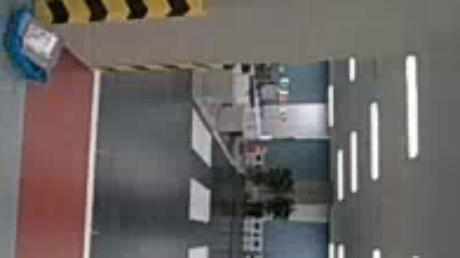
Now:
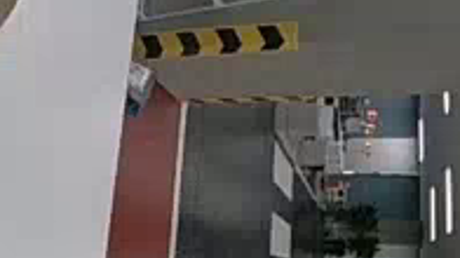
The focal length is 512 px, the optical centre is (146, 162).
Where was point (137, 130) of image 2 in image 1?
[46, 98]
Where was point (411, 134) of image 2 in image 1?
[323, 100]
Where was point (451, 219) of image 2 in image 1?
[356, 179]
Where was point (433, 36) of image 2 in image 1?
[328, 5]
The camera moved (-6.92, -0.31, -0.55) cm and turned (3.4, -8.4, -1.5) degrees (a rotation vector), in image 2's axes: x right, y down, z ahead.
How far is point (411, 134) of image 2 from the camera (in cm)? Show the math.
Match in image 1: (323, 100)
Lens distortion: small
Without the rotation = (323, 100) rotated by (-3.4, 8.4, 1.5) degrees = (412, 134)
Shift in x = 412 − 411 = 1 px, too small to triangulate
Depth by eye ≈ 1330.7 cm
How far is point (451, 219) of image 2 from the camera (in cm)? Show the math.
Match in image 1: (356, 179)
Lens distortion: small
Without the rotation = (356, 179) rotated by (-3.4, 8.4, 1.5) degrees = (450, 219)
Shift in x = 450 − 451 = -1 px, too small to triangulate
Depth by eye ≈ 936.8 cm
